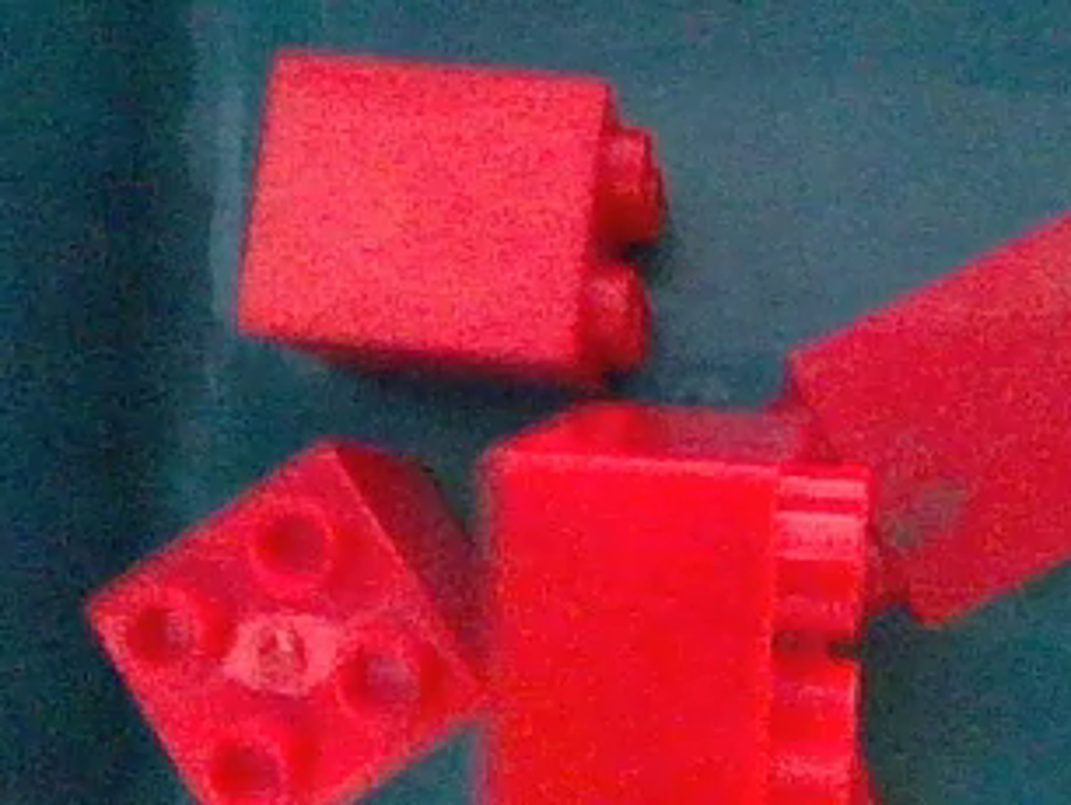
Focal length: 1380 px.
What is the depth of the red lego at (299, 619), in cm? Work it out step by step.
Physical size ~ 3.1 cm
Edge pixels: (225, 508), (398, 767)
Size in the image = sqrt((398 - 225)**2 + (767 - 508)**2) = 311 px
Distance from the camera = focal length * physical size / size in the image = 1380 * 3.1 / 311 = 13.8 cm
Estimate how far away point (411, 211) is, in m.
0.151
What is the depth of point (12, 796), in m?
0.147
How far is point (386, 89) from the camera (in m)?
0.152
